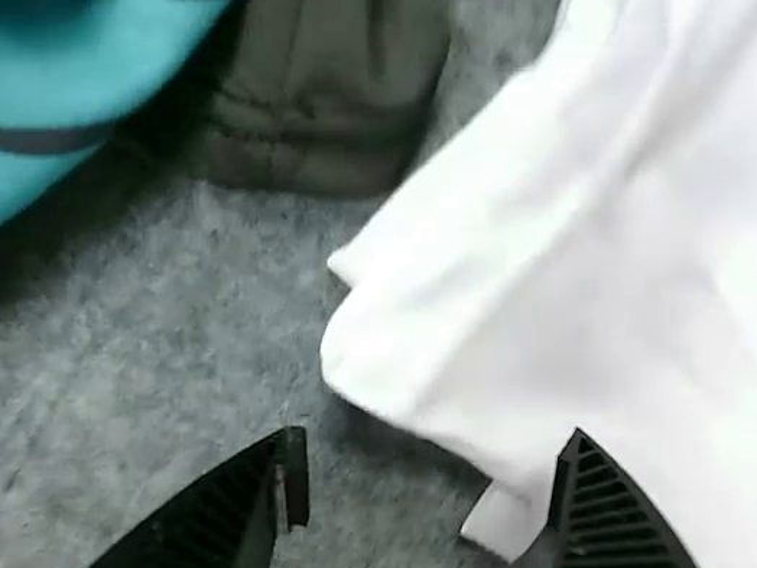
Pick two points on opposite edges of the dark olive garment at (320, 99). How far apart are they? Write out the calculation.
Physical size: about 4.3 cm
Edge pixels: (208, 99), (431, 99)
Size in pixels = 431 - 208 = 223 px
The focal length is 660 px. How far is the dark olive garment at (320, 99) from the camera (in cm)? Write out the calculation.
Depth = focal length * physical size / size in pixels = 660 * 4.3 / 223 = 12.7 cm
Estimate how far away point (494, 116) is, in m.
0.139
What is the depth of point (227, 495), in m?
0.109
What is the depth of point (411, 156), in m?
0.145
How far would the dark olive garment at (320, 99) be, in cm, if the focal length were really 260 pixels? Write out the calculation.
Depth = focal length * physical size / size in pixels = 260 * 4.3 / 223 = 5.0 cm
